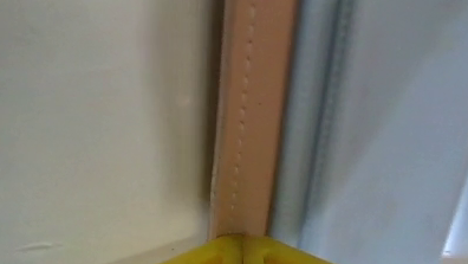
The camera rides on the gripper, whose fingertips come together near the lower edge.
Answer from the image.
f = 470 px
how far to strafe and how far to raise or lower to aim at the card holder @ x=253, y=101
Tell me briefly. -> Slide 0.001 metres right and 0.035 metres up.
